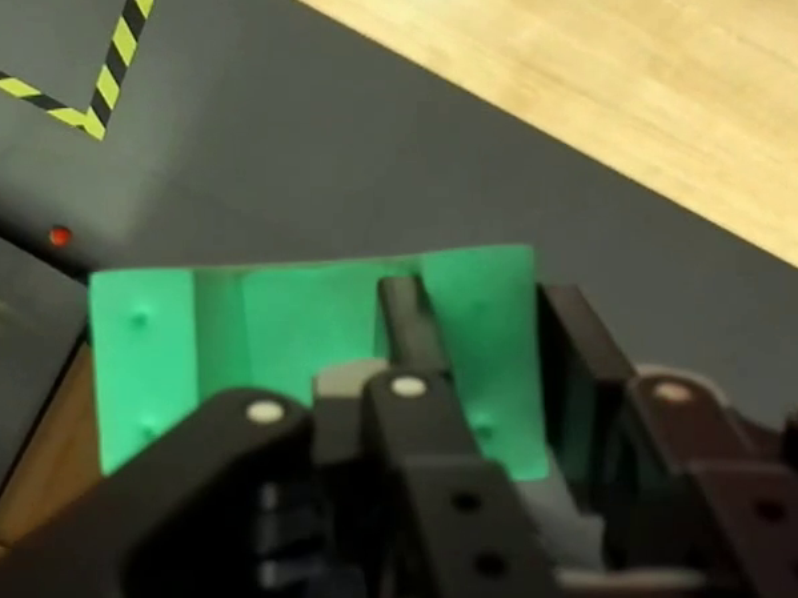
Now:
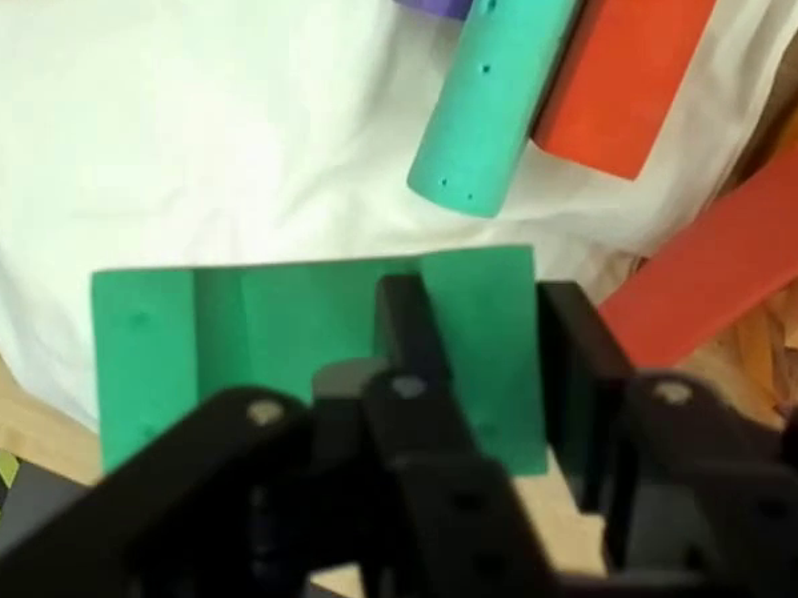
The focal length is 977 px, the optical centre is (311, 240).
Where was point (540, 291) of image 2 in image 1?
on the gripper
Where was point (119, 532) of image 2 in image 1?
on the gripper
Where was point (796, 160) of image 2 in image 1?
out of view
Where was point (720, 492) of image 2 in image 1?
on the gripper
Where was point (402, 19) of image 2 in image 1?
out of view
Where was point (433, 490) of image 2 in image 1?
on the gripper
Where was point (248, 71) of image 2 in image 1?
out of view
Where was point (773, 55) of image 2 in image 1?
out of view
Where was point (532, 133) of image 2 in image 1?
out of view
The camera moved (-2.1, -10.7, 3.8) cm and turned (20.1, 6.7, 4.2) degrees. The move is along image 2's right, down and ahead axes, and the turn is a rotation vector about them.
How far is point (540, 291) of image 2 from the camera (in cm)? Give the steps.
Same point in image 1: it moves with the camera, so can't triangulate
Estimated depth: about 16.7 cm
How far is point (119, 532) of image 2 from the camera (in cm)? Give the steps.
Same point in image 1: it moves with the camera, so can't triangulate
Estimated depth: about 9.6 cm
